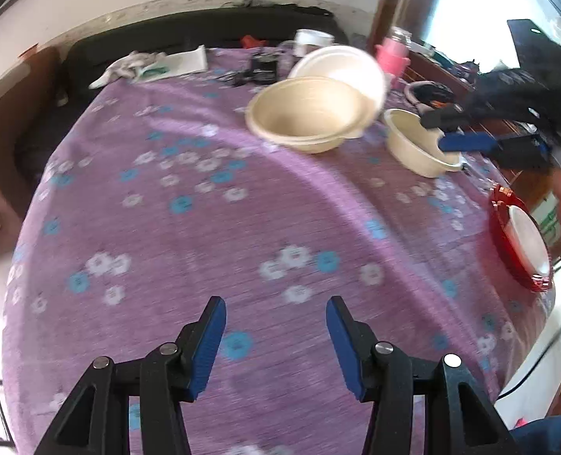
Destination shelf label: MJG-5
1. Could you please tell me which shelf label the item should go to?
The item should go to the shelf labelled MJG-5.
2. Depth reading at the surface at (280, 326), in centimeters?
17.1 cm
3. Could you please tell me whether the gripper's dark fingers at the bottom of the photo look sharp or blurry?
Fairly sharp
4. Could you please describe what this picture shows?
A table covered with a purple floral cloth holds several tilted, light-coloured bowls, a pink bottle and other items near its far side, with dark gripper fingers in the foreground and another dark mechanical arm at the upper right.
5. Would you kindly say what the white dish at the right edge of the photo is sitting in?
A red tray or dish
